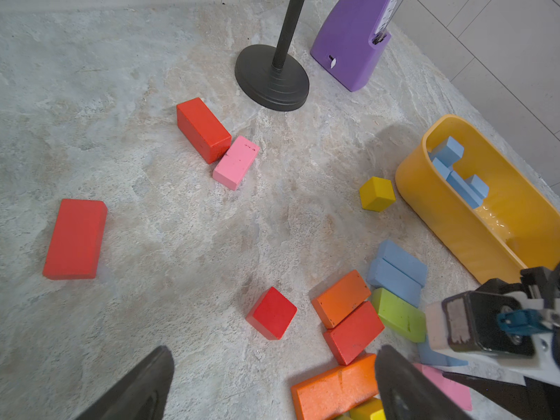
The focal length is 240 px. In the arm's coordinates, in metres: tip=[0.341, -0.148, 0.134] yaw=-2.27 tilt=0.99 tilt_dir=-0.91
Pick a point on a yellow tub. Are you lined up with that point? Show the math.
Yellow tub: at (458, 225)
Spot straight below the gripper: (233, 351)
Offset right in the picture ≈ 0.258 m
Offset up in the picture ≈ 0.127 m
Picture right, in the arm's axes = (cos(yaw), sin(yaw)) = (cos(-2.27), sin(-2.27)) = (-0.644, -0.765)
Picture up, in the arm's axes = (-sin(yaw), cos(yaw)) = (0.765, -0.644)
Move = offset right * picture right + offset up * picture up = 0.258 * (-0.644, -0.765) + 0.127 * (0.765, -0.644) = (-0.069, -0.279) m
Goal = tip + move = (0.341, -0.148) + (-0.069, -0.279) = (0.272, -0.427) m
Length of the move = sqrt((-0.069)^2 + (-0.279)^2) = 0.287 m
Lined up (within 0.02 m)? 0.287 >= 0.02, so no
